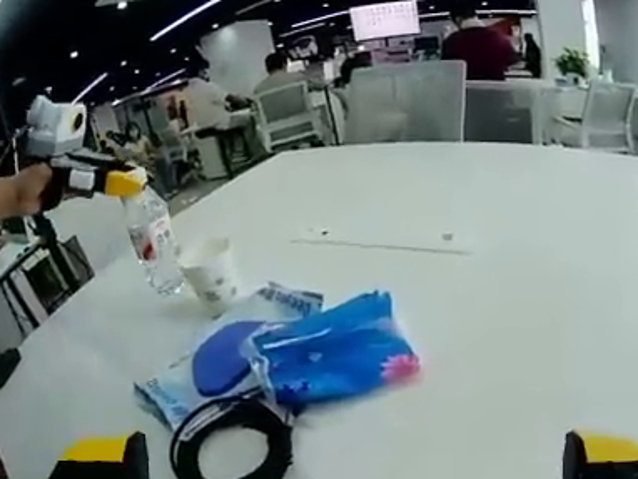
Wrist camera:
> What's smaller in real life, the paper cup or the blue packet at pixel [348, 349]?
the paper cup
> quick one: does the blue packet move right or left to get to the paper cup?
left
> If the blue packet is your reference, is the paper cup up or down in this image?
up
